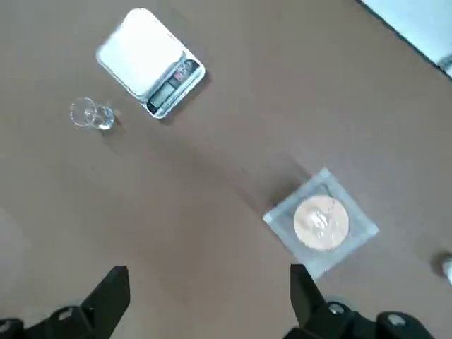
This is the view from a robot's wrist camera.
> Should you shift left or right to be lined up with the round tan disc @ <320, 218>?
right
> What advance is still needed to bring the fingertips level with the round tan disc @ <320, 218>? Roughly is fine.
~26 centimeters
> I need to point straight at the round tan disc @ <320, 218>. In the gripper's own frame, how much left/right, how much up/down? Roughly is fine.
15 centimeters right, 5 centimeters down
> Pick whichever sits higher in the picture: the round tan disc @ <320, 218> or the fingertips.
the round tan disc @ <320, 218>
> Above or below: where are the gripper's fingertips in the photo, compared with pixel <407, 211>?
below
